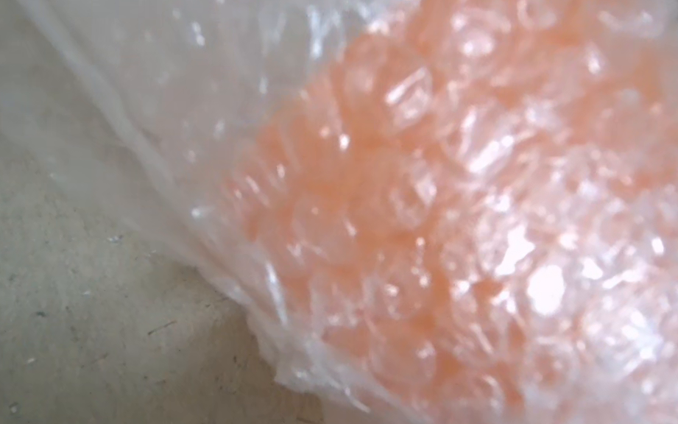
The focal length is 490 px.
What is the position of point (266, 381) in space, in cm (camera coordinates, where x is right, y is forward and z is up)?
(-1.8, 12.2, -4.0)

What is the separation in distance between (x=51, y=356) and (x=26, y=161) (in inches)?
1.69

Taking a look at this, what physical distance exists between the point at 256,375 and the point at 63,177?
6.4 cm

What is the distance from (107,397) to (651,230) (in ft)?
0.364

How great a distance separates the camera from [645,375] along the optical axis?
0.231 feet

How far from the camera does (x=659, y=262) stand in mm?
68

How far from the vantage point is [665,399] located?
7.2 cm

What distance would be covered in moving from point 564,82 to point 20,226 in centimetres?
11.5

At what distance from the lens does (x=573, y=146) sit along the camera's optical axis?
6.5 centimetres

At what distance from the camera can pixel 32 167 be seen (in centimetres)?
11.8

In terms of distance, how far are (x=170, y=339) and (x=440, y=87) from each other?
3.46 inches

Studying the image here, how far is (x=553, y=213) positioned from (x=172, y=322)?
9.0 cm

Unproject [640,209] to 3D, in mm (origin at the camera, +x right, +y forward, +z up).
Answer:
(41, 67, 0)

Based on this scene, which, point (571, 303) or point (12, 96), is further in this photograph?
point (12, 96)

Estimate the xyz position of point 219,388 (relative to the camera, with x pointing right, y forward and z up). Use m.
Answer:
(-0.029, 0.118, -0.040)

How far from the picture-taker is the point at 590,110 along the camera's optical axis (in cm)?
6.4

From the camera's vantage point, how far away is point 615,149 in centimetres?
6.5

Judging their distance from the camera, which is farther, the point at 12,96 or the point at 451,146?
the point at 12,96

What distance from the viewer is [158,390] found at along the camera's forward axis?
11.4 centimetres

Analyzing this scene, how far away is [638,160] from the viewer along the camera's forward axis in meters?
0.066
